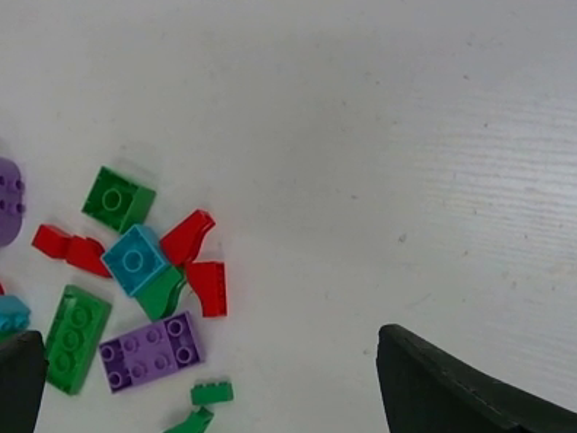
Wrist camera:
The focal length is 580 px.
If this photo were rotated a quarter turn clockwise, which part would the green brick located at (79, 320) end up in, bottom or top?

top

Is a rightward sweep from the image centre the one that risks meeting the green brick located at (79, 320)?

no

